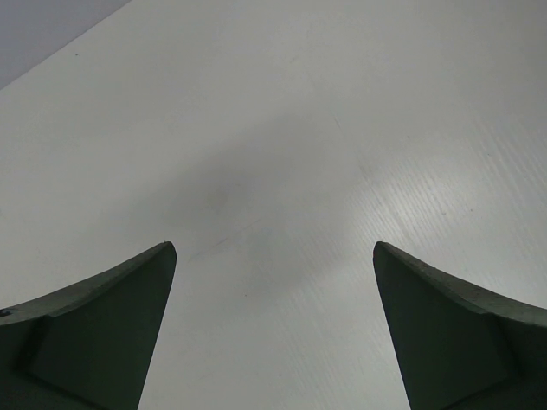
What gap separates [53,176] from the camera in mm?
355

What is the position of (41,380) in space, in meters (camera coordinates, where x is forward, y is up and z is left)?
(0.067, -0.035, 0.046)

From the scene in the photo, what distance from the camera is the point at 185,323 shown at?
0.335m

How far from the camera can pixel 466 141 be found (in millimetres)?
298

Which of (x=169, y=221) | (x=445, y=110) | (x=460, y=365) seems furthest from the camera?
(x=169, y=221)

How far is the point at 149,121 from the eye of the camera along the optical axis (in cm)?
34.0

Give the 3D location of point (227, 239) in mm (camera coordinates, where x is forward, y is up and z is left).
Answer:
(329, -33, 45)

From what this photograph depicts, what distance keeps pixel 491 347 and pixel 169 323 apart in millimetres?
321

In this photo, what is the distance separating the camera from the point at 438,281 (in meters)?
0.096

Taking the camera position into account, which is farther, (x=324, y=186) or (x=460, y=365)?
(x=324, y=186)

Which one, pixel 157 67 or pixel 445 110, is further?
pixel 157 67

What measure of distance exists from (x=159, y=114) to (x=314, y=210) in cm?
18.0

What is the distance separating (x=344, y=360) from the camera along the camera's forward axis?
31.3 cm

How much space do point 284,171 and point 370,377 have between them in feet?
0.683

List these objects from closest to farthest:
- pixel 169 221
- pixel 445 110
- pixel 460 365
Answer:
pixel 460 365
pixel 445 110
pixel 169 221

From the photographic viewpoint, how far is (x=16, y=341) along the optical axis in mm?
61

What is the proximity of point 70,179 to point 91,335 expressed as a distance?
1.052ft

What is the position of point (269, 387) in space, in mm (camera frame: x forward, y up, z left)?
(323, -176, 4)

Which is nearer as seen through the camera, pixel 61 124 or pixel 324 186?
pixel 324 186

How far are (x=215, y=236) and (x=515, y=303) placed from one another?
0.900 feet

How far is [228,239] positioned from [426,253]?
183mm

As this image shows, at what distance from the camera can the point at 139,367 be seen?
11.3 centimetres

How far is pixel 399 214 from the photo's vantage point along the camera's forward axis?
306 mm
